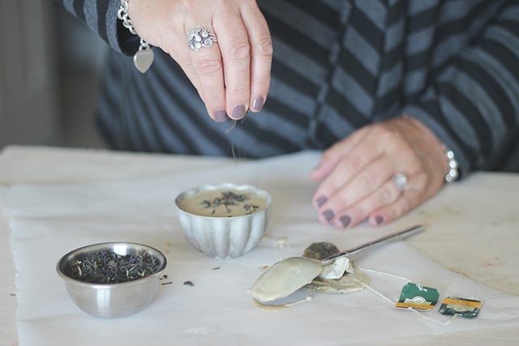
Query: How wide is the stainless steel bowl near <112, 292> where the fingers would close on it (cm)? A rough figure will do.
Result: 6 cm, roughly.
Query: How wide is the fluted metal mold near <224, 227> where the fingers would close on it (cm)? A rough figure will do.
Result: 7 cm, roughly.
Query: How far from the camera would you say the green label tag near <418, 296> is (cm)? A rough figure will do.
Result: That's 75 cm.
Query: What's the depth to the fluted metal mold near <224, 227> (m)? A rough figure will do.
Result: I'd say 0.79 m.
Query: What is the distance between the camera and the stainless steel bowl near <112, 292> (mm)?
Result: The depth is 701 mm.
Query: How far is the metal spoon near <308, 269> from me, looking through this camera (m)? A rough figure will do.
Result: Depth: 0.76 m.
